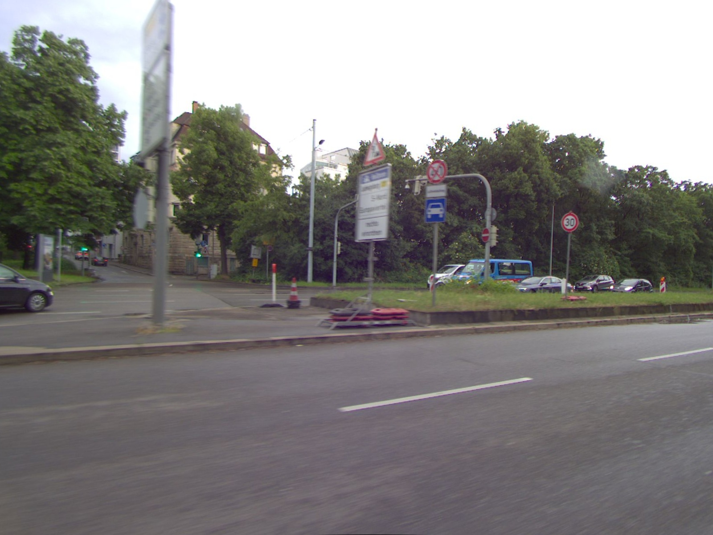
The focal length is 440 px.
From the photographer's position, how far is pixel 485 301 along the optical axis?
12.2 meters

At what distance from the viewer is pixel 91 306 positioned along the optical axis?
45.6ft

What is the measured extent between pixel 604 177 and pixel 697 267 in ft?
87.9

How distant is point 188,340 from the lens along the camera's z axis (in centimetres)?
722

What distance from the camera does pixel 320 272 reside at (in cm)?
3668

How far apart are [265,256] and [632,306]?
2955 cm

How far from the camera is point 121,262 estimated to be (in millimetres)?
70757

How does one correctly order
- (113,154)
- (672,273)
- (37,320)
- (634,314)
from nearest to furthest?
(37,320) → (634,314) → (113,154) → (672,273)

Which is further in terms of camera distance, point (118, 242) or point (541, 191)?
point (118, 242)

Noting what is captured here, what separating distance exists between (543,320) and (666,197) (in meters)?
53.9

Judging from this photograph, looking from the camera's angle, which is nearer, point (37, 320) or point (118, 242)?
point (37, 320)

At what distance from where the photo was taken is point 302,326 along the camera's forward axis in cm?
938

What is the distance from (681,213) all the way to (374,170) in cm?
6578

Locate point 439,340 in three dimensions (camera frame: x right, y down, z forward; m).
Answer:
(1.70, 1.43, 8.87)

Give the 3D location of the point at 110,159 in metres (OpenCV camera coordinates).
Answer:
(-20.33, -8.60, 37.26)

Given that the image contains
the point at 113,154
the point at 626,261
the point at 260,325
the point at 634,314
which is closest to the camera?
the point at 260,325

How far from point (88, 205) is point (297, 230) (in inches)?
588

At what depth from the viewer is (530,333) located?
33.1 feet

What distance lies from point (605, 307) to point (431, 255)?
25452 mm

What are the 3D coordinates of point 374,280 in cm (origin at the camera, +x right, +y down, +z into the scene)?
(149, 96, 3486)

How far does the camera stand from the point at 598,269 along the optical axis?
47.0 metres

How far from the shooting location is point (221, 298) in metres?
17.7

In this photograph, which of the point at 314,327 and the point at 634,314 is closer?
the point at 314,327
